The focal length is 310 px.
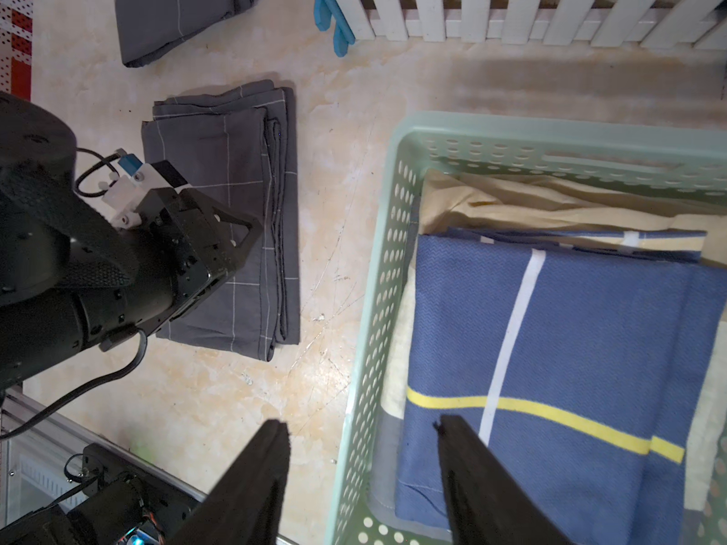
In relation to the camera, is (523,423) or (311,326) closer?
(523,423)

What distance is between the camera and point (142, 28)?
33.4cm

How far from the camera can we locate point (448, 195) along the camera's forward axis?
204 mm

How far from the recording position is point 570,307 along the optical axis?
19.2cm

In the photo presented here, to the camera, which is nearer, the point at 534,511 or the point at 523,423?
the point at 534,511

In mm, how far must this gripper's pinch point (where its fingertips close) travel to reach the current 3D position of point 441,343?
119

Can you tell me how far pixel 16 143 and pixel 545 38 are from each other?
0.321m

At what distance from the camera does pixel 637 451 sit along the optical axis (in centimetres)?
19.1

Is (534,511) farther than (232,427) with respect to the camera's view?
No

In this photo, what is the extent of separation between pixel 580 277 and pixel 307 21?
12.54 inches

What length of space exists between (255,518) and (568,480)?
226mm

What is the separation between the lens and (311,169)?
306 mm

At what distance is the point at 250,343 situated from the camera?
33.3 centimetres

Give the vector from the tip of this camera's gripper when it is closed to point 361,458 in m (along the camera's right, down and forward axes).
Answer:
(0.000, 0.099, 0.169)

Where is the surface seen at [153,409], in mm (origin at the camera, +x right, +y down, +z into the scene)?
(-275, 167, 393)

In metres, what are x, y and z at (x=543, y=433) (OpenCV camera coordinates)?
(0.122, 0.102, 0.211)

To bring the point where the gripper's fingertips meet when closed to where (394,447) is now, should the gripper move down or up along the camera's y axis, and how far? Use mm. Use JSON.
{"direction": "down", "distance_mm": 78}

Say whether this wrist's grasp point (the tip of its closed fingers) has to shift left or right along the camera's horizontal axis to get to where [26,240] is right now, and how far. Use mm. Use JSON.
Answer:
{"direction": "left", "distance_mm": 137}

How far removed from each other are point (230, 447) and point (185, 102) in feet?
1.236

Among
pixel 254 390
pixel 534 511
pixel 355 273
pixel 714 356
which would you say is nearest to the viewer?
pixel 534 511

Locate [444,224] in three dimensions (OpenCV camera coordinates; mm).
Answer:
(54, -30, 206)

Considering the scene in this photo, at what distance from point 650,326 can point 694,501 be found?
0.347 feet

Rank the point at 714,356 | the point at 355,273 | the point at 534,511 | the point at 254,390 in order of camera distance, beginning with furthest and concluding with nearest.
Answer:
the point at 254,390 → the point at 355,273 → the point at 714,356 → the point at 534,511

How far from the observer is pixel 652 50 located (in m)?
0.221

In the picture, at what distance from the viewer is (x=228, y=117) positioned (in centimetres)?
32.3

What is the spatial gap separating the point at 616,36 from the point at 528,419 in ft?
0.835

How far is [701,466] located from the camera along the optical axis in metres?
0.190
